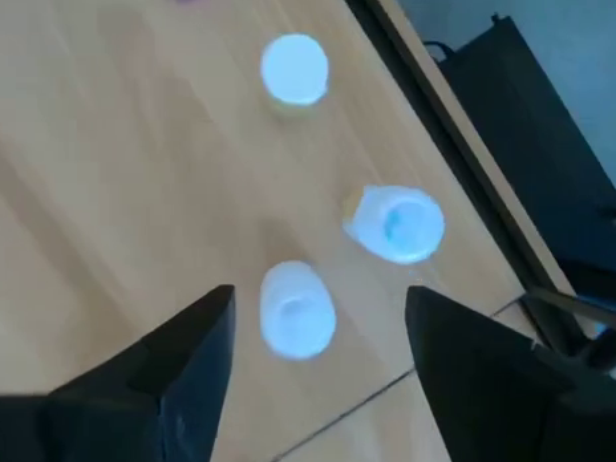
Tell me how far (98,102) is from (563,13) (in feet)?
4.14

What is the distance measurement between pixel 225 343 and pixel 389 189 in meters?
0.12

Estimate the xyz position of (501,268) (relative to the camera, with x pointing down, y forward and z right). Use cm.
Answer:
(2.1, 24.9, 10.8)

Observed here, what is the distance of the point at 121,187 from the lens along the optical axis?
22.6cm

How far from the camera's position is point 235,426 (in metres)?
0.25

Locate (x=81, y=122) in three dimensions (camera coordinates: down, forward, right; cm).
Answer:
(-5.8, 22.0, -12.1)

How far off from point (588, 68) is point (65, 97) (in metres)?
1.29

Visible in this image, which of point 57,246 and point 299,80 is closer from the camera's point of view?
point 299,80

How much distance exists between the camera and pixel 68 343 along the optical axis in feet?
0.91

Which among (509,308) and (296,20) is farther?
(509,308)

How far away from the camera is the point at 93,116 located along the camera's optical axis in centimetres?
22.0

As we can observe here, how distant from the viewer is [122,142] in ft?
0.73

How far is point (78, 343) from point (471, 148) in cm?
27.7

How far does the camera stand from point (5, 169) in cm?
26.1

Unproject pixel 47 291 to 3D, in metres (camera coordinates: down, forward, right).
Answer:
(0.040, 0.272, -0.173)

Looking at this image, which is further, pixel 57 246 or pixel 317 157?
pixel 57 246

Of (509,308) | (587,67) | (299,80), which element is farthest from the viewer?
(587,67)

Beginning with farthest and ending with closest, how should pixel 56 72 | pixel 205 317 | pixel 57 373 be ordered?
pixel 57 373 > pixel 56 72 > pixel 205 317

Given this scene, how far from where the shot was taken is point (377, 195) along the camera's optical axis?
0.621 feet

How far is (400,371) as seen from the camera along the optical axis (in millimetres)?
250

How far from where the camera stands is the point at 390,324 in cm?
24.7

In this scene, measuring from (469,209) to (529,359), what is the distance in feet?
0.61

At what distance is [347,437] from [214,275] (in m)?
0.16
